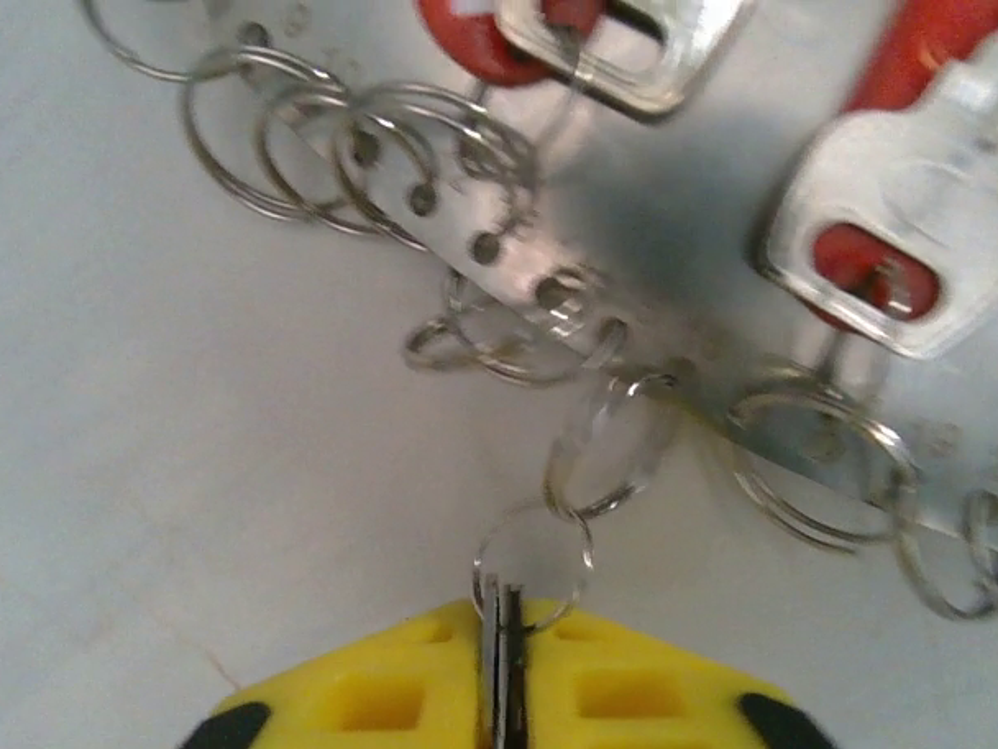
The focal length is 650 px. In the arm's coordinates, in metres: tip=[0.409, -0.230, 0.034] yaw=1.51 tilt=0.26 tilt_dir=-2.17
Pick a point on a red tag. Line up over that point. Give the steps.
Red tag: at (458, 36)
Spot straight below the gripper: (522, 582)
Offset right in the picture ≈ -0.006 m
Offset up in the picture ≈ 0.079 m
Picture right, in the arm's axes = (cos(yaw), sin(yaw)) = (cos(1.51), sin(1.51)) = (0.061, 0.998)
Picture up, in the arm's axes = (-sin(yaw), cos(yaw)) = (-0.998, 0.061)
Move = offset right × picture right + offset up × picture up = -0.006 × (0.061, 0.998) + 0.079 × (-0.998, 0.061) = (-0.079, -0.001) m
Target = tip + move = (0.409, -0.230) + (-0.079, -0.001) = (0.330, -0.231) m
Distance to move = √((-0.079)² + (-0.001)²) = 0.079 m
Already lined up (within 0.02 m)? 0.079 ≥ 0.02, so no
